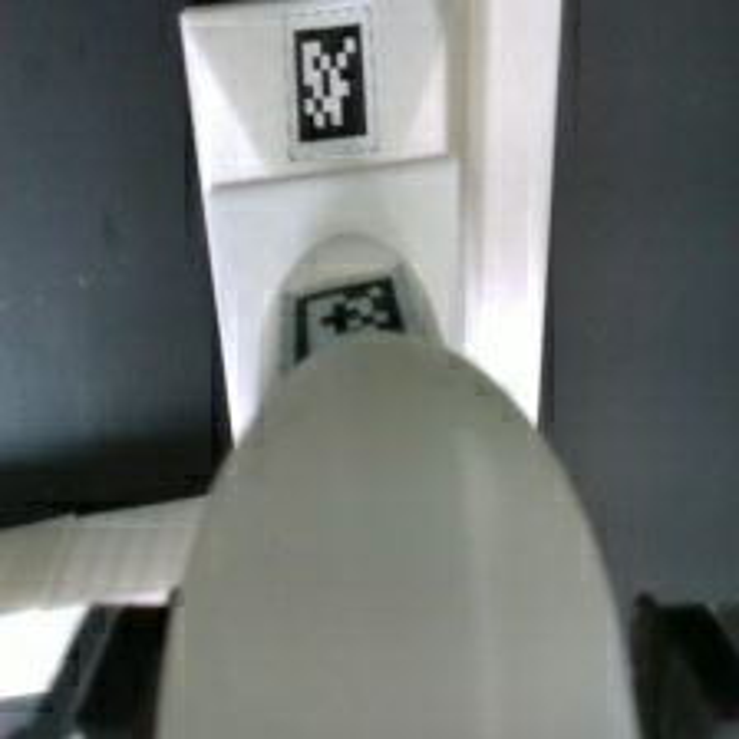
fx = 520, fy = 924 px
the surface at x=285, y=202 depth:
0.156 m
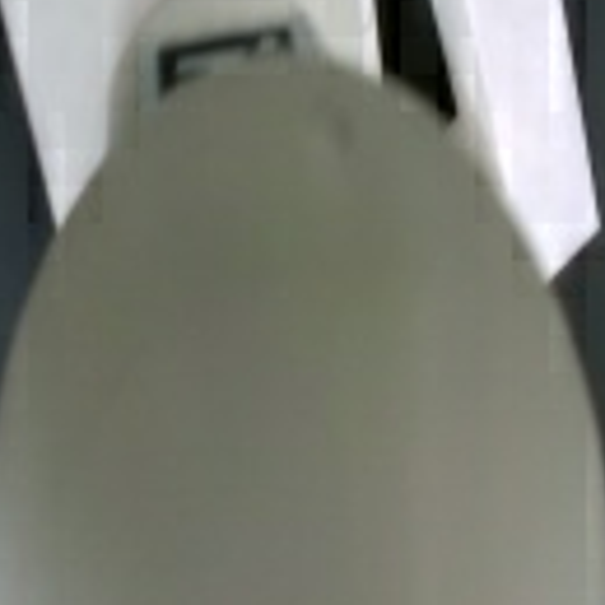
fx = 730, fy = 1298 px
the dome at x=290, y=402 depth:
0.072 m
